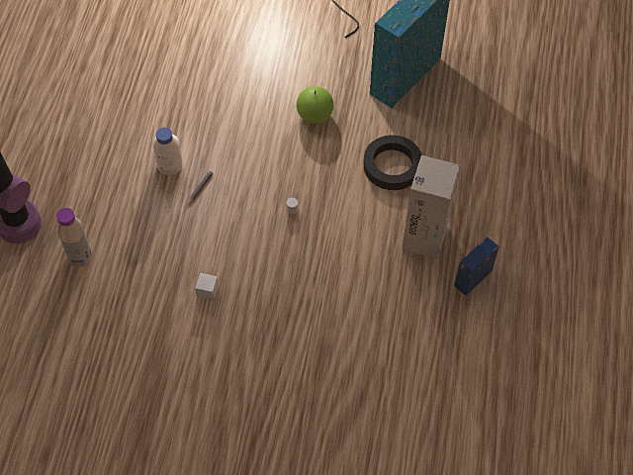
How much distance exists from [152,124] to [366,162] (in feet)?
1.424

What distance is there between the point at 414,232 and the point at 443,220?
0.254 ft

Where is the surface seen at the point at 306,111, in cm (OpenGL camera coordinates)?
(-2.0, 24.5, -209.8)

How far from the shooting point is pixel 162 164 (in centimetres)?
205.2

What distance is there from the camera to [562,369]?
1.875 meters

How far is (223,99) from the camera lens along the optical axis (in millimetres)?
2175

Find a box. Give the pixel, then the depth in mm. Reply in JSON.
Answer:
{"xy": [429, 206], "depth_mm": 1849}

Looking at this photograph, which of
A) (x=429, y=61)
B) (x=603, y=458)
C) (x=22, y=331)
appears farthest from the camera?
(x=429, y=61)

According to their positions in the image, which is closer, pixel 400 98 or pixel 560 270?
pixel 560 270

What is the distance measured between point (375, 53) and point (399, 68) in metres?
0.054

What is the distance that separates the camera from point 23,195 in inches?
75.39

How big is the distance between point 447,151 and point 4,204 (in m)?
0.838

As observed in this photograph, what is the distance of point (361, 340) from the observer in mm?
1901

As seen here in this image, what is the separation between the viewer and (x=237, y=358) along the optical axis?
188.2cm

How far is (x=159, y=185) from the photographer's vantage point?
2067mm

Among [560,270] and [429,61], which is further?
[429,61]

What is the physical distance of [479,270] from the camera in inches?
74.87

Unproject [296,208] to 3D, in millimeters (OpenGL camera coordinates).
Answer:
(-38, 55, -2025)
